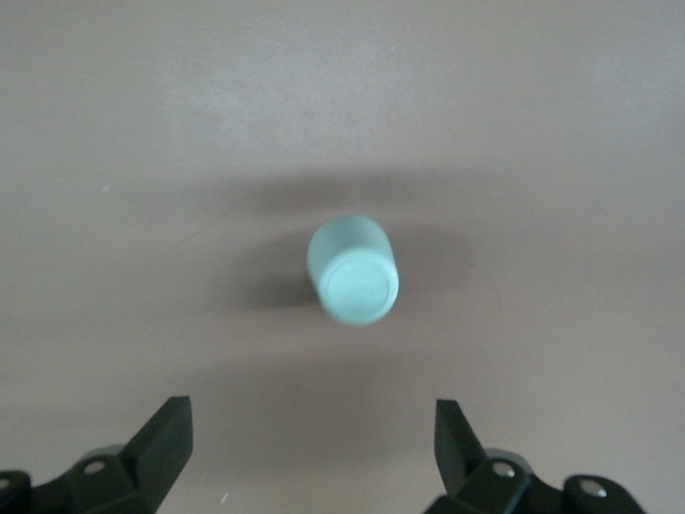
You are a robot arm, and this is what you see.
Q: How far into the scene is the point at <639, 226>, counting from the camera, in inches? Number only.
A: 15.0
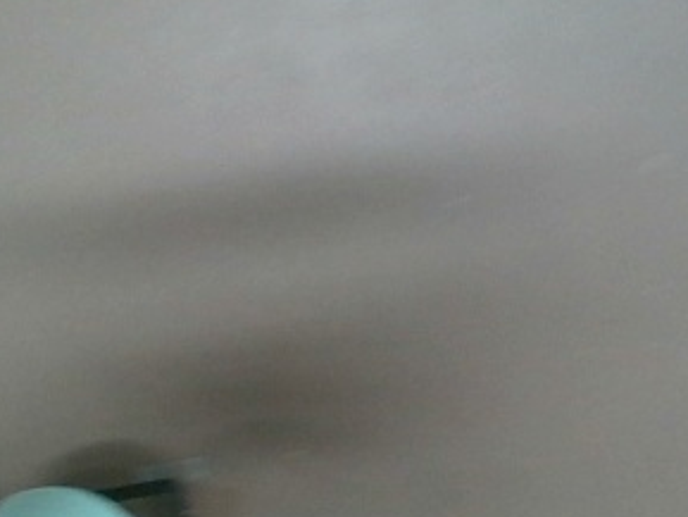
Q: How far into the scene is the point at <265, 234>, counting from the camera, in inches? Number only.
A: 15.9
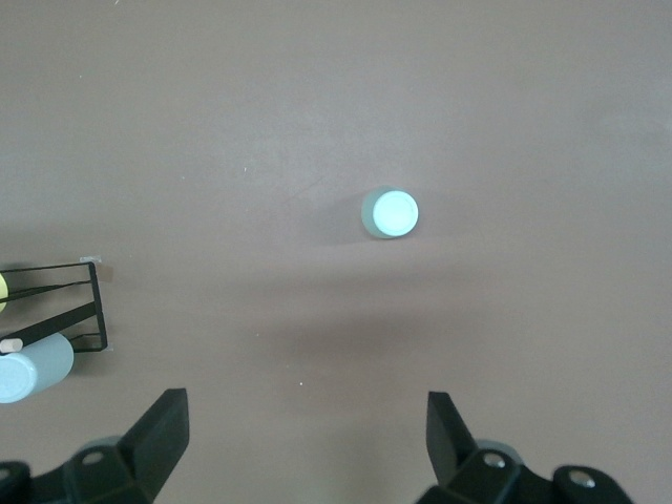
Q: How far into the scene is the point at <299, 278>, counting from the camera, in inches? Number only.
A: 23.2
